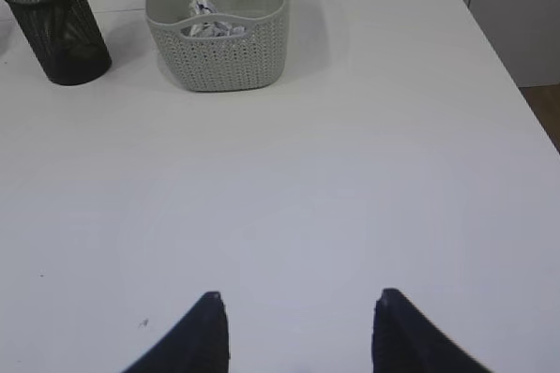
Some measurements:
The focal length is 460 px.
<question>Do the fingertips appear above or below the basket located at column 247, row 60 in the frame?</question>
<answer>below</answer>
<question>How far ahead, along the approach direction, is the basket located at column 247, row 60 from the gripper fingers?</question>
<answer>423 mm</answer>
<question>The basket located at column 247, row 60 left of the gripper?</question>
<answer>yes</answer>
